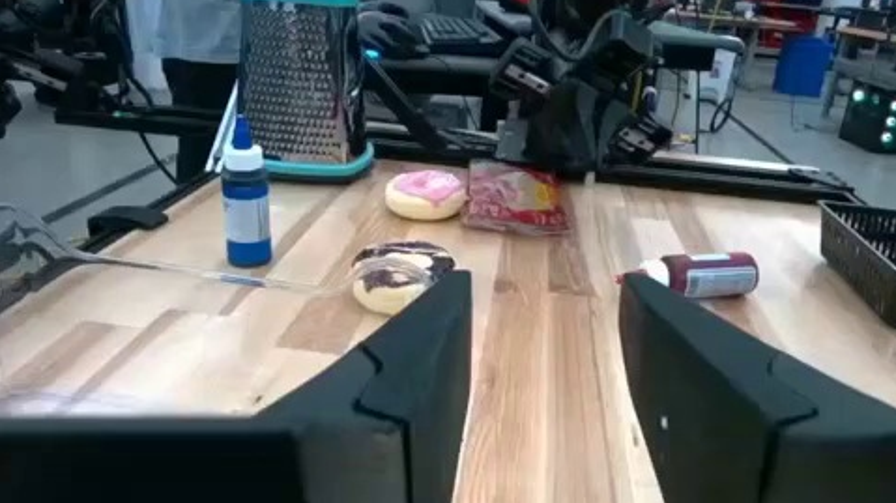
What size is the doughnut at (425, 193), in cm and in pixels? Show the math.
True span ≈ 7.9 cm
Edge pixels: (386, 195), (466, 195)
Span in the image = 466 - 386 = 80 px
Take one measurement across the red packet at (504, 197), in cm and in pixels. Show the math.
True span ≈ 9.8 cm
Edge pixels: (468, 192), (561, 205)
Span in the image = sqrt((561 - 468)^2 + (205 - 192)^2) = 94 px
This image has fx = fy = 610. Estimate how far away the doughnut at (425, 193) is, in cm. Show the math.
Depth = focal length * true span / span in the image = 610 * 7.9 / 80 = 60.2 cm
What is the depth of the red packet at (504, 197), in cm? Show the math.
Depth = focal length * true span / span in the image = 610 * 9.8 / 94 = 63.6 cm
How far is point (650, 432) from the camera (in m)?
0.091
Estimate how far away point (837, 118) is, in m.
5.127
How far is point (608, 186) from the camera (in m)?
0.749
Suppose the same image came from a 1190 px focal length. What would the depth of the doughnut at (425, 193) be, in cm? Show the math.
Depth = focal length * true span / span in the image = 1190 * 7.9 / 80 = 117.5 cm
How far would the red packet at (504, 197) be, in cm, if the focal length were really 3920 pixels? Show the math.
Depth = focal length * true span / span in the image = 3920 * 9.8 / 94 = 408.7 cm
